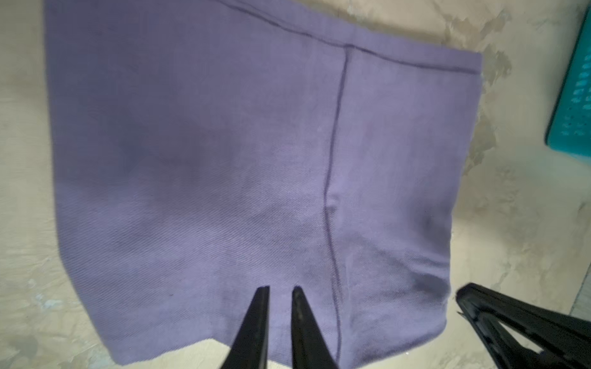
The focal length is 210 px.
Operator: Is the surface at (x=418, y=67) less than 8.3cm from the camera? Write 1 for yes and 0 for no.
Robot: 0
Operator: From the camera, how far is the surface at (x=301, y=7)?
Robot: 15.0cm
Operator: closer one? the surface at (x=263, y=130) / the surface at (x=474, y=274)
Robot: the surface at (x=263, y=130)
